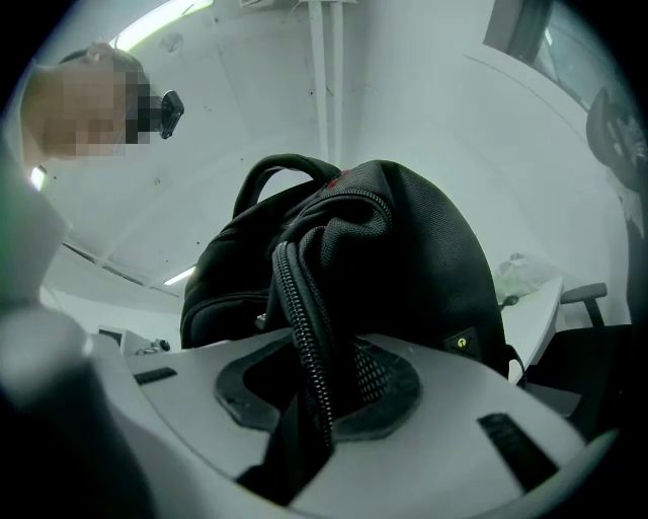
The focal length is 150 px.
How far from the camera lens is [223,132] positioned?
136.8cm

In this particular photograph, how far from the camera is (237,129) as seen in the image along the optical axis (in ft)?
4.653

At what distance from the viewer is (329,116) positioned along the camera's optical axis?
130.0cm

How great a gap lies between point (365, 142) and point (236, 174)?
1.864 metres

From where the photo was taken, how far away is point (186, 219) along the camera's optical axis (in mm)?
2160

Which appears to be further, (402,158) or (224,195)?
(224,195)

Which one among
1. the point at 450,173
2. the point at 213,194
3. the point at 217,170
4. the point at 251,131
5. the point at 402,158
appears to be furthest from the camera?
the point at 213,194

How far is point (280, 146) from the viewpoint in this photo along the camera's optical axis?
1.864 m

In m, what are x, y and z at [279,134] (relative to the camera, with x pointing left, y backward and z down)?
(0.606, -1.699, -1.653)

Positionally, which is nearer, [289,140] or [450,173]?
[450,173]

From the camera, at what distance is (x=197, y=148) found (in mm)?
1369

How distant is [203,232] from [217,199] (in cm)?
91.0

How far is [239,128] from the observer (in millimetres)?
1418

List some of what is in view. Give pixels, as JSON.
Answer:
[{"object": "backpack", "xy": [344, 253]}]

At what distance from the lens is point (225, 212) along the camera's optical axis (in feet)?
8.100

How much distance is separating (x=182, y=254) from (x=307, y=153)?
135.04 inches

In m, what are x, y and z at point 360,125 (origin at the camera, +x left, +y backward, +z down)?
(-0.415, -1.418, -1.515)

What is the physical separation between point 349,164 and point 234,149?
1660 mm
